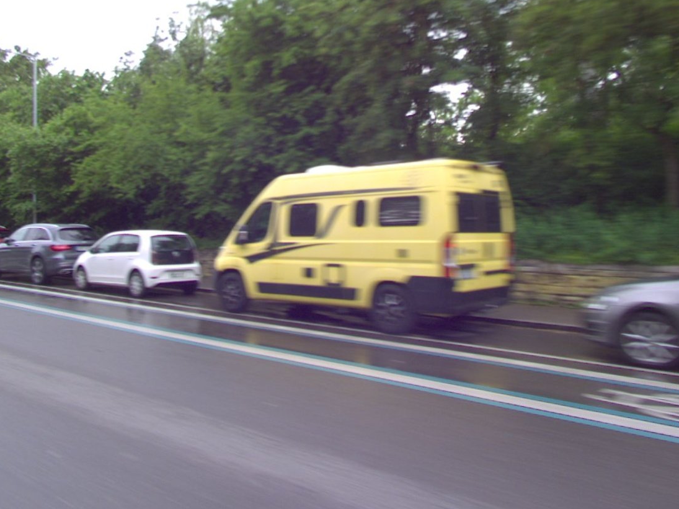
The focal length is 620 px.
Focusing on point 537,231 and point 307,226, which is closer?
point 307,226

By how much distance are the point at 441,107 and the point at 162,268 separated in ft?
22.5

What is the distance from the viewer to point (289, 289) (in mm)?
10215

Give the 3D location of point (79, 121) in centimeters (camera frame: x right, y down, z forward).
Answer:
(-953, -474, 2170)

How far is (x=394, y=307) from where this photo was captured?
29.8 feet

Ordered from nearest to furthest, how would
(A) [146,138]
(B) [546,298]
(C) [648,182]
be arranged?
(B) [546,298], (C) [648,182], (A) [146,138]

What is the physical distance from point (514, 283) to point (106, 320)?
9124 mm

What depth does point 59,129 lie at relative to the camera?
71.0 feet

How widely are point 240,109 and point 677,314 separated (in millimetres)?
11882

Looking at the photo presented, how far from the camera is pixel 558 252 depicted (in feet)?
40.0

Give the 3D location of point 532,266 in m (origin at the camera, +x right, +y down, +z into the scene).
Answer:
(3.58, 0.21, 11.93)

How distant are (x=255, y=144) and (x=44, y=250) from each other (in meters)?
6.37

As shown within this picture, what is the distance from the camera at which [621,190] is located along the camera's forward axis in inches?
514

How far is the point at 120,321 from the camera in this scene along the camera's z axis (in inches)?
542

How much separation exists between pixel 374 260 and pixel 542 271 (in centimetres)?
427

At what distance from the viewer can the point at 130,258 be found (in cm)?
1361

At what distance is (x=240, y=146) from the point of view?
15059mm

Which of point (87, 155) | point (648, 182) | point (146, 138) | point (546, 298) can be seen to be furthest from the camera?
point (87, 155)

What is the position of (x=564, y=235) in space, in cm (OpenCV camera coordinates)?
(429, -37, 1230)

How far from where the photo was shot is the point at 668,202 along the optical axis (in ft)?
42.4

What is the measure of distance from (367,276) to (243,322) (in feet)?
27.6

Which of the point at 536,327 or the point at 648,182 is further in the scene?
the point at 648,182

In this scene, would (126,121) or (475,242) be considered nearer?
(475,242)
